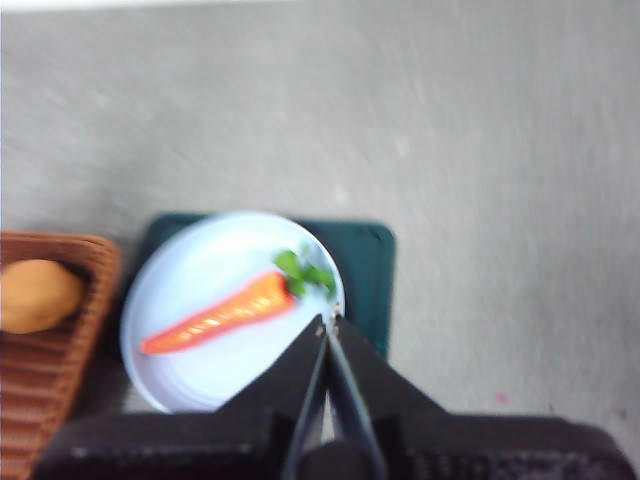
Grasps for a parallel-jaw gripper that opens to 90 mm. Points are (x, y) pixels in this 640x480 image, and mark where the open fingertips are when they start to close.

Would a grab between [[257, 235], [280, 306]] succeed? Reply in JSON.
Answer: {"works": false, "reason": "too_narrow"}

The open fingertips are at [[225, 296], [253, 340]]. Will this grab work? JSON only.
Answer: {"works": true}

